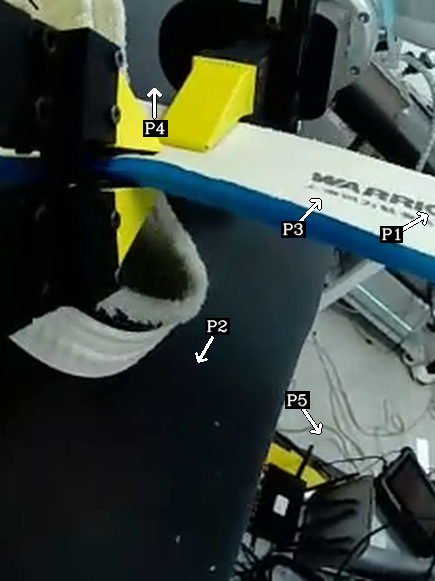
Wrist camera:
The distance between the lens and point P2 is 19.8 cm.
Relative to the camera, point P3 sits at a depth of 9.0 cm.
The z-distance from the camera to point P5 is 129.9 cm.
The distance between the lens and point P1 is 9.0 cm.
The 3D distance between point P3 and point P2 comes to 12.6 cm.
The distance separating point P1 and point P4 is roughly 27.5 cm.
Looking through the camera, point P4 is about 29.9 cm away.
